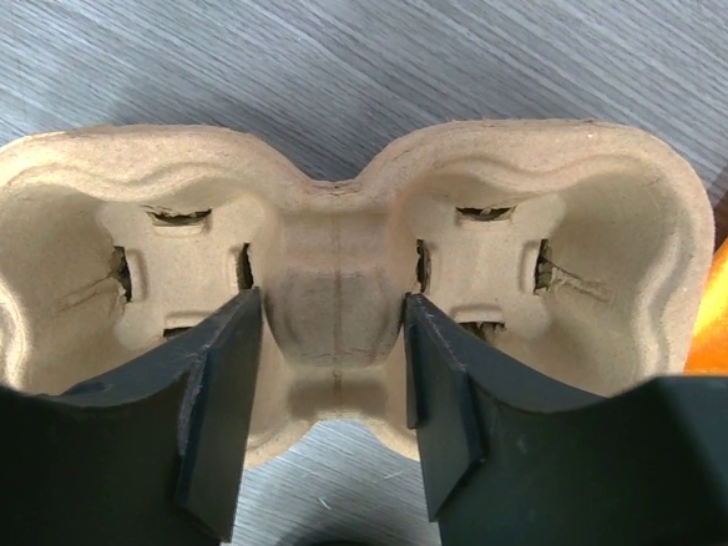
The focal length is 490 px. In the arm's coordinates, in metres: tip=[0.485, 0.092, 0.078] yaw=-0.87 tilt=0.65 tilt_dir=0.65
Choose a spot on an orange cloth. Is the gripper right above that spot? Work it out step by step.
Orange cloth: pixel (713, 353)
Where the gripper would land: (330, 305)
Error right in the image ≈ 0.151 m
Error up in the image ≈ -0.030 m
Image right, in the arm's axes = (cos(yaw), sin(yaw)) = (cos(-0.87), sin(-0.87)) = (0.645, -0.764)
Image up, in the arm's axes = (-sin(yaw), cos(yaw)) = (0.764, 0.645)
Move = error right × image right + error up × image up = 0.151 × (0.645, -0.764) + (-0.030) × (0.764, 0.645) = (0.074, -0.135) m
New position = tip + move = (0.485, 0.092) + (0.074, -0.135) = (0.559, -0.043) m
Distance to move = √(0.074² + (-0.135)²) = 0.154 m
Lined up (within 0.02 m)? 0.154 ≥ 0.02, so no
